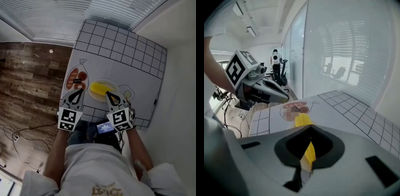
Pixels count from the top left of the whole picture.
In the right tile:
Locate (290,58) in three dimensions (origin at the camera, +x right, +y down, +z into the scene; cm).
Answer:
(-41.7, -130.1, 167.2)

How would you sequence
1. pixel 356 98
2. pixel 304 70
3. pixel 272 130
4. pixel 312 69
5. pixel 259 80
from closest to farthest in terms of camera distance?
1. pixel 259 80
2. pixel 272 130
3. pixel 356 98
4. pixel 312 69
5. pixel 304 70

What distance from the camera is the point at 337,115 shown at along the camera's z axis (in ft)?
0.710

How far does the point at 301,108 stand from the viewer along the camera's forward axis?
0.275 metres

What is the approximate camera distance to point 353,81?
30.6cm

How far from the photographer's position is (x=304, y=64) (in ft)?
3.010

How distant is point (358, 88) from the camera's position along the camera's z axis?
0.279 metres

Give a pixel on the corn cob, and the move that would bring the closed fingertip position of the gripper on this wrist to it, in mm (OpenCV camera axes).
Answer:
(302,120), offset (-9, 12, 49)

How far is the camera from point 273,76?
144.7 centimetres

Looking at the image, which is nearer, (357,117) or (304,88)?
(357,117)

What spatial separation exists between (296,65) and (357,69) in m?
1.326

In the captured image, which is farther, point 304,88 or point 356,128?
point 304,88

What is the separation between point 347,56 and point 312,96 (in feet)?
1.328

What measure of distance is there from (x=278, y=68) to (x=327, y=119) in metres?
1.780

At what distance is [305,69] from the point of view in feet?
3.028

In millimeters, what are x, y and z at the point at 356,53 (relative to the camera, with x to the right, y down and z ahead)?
(350, -300, 219)

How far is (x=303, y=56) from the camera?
0.880 m

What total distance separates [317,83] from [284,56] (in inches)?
109.87
